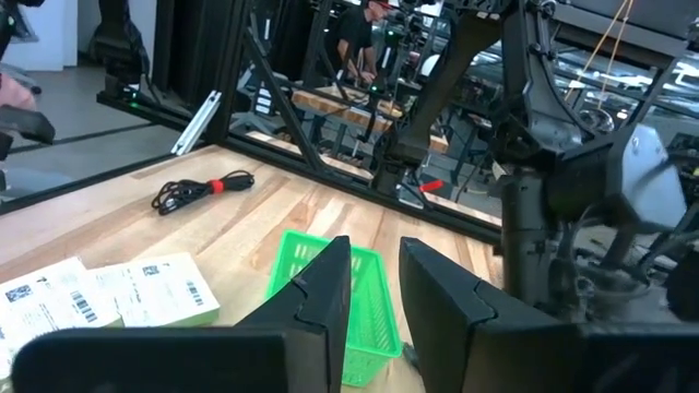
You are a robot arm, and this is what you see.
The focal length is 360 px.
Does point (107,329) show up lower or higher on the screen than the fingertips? In the picture, point (107,329) appears lower than the fingertips.
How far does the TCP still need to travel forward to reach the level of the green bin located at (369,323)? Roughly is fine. 18 centimetres ahead.
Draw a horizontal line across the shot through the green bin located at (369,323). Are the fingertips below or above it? In the shot, the fingertips are above the green bin located at (369,323).
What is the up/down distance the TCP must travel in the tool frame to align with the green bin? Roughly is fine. It's 18 centimetres down.
